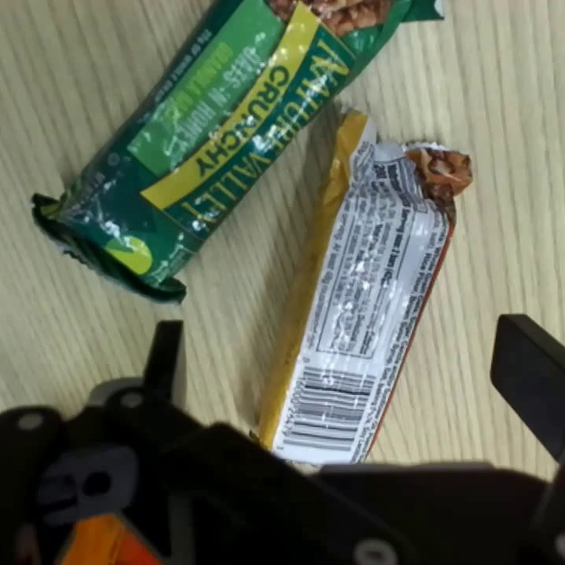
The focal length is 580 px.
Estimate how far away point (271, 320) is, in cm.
20.7
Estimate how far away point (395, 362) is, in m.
0.19
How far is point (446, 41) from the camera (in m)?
0.17
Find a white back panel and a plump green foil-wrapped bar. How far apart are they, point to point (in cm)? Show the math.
White back panel: at (367, 289), depth ≈ 17.7 cm
Plump green foil-wrapped bar: at (212, 150), depth ≈ 15.7 cm
Offset across the image ≈ 6.1 cm
Depth offset = 17.7 − 15.7 = 2.0 cm
Total distance = √(offset across the image² + depth offset²) = √(6.1² + 2.0²) = 6.4 cm
